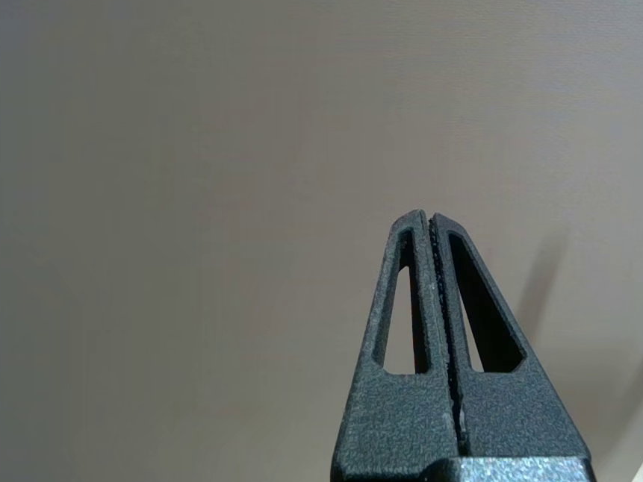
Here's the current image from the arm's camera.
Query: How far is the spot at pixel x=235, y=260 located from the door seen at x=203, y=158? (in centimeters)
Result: Measured point to point, the spot at pixel x=235, y=260 and the door seen at x=203, y=158 are 10.8 cm apart.
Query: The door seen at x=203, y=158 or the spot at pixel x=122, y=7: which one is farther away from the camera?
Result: Between the door seen at x=203, y=158 and the spot at pixel x=122, y=7, the more distant from the lens is the door seen at x=203, y=158.
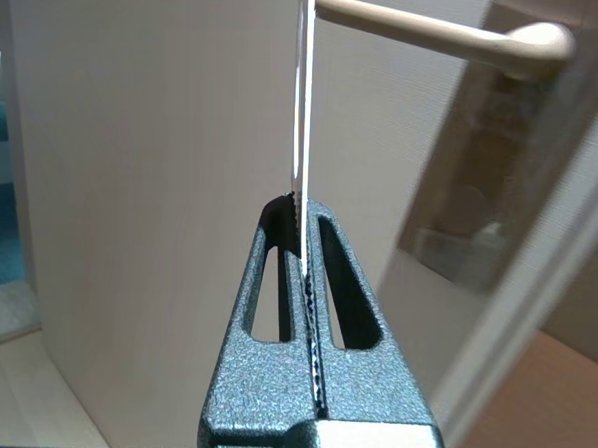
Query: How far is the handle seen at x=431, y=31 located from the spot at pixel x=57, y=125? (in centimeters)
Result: Measured point to point, the handle seen at x=431, y=31 and the spot at pixel x=57, y=125 are 71.6 cm apart.
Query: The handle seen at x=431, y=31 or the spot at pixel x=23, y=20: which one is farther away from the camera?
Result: Between the handle seen at x=431, y=31 and the spot at pixel x=23, y=20, the more distant from the lens is the spot at pixel x=23, y=20.
